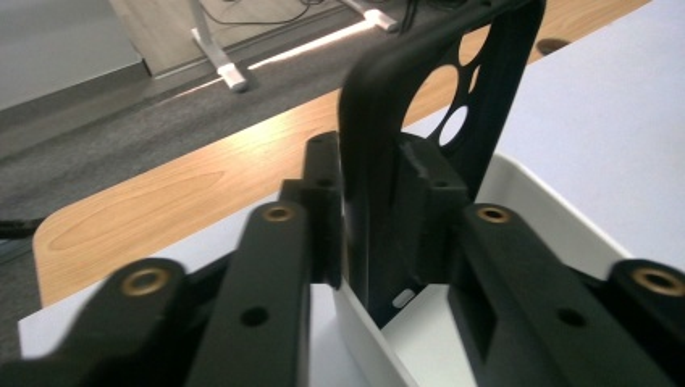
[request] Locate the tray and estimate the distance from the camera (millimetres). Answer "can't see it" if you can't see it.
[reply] (524,194), 154 mm
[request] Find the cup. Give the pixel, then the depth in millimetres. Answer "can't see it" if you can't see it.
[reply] can't see it
